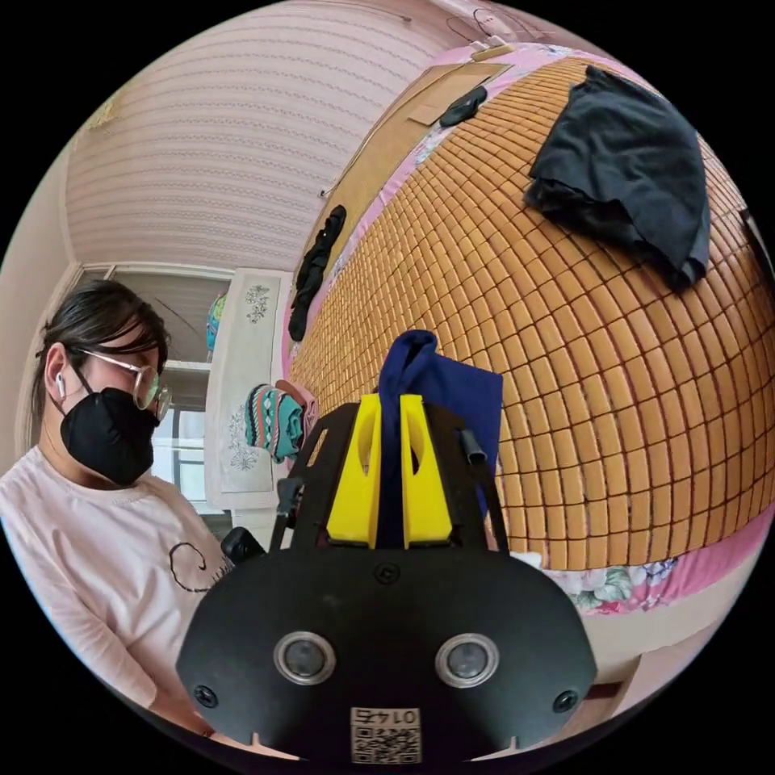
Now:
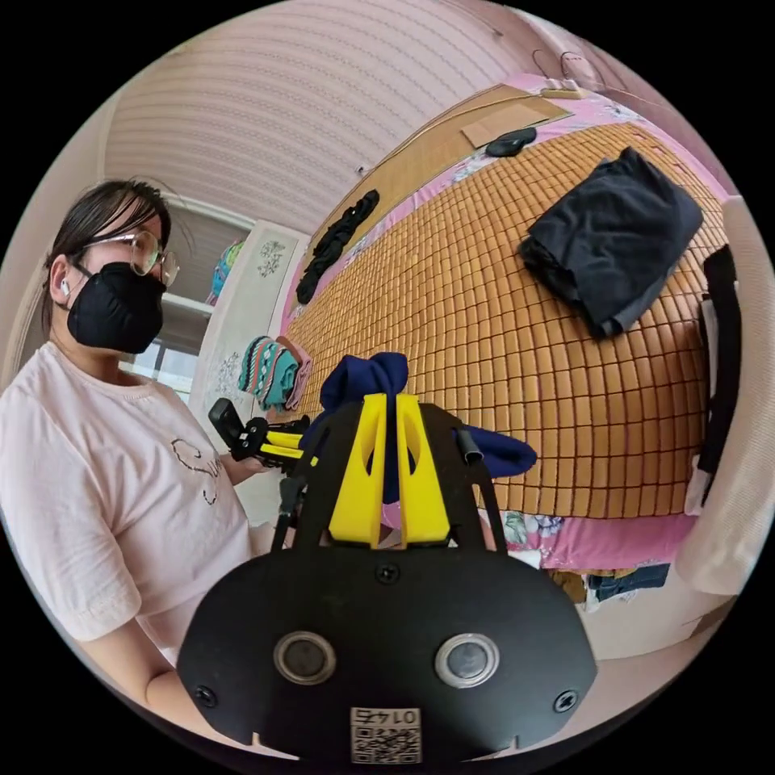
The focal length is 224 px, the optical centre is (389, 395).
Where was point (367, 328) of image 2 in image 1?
[366, 352]
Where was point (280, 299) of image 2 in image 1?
[276, 342]
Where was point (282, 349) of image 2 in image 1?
[281, 394]
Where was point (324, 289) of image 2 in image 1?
[314, 320]
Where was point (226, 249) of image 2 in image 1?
[212, 304]
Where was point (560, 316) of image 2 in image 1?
[621, 269]
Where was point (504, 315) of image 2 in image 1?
[542, 287]
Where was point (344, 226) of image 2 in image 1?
[318, 250]
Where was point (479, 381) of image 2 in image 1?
[536, 392]
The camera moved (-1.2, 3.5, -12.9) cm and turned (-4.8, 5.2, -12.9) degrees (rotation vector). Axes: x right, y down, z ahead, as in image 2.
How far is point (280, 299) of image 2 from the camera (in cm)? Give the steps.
Match in image 1: (276, 342)
Lens distortion: too large to triangulate
Depth ≈ 151.8 cm
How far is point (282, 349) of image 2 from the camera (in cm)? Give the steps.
Match in image 1: (281, 394)
Lens distortion: too large to triangulate
Depth ≈ 87.3 cm
